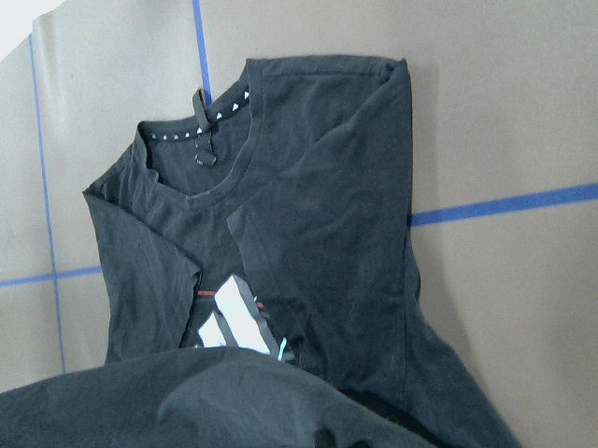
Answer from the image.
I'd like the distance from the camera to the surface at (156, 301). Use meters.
Looks like 0.523 meters.
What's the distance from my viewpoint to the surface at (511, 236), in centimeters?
Roughly 29.1 centimeters.
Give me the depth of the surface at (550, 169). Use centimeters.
Estimated at 27.7 centimeters.
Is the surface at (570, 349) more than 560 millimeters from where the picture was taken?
no
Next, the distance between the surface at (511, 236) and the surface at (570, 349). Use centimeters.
I'd say 7.9 centimeters.
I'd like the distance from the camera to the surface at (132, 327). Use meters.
It's 0.554 meters away.
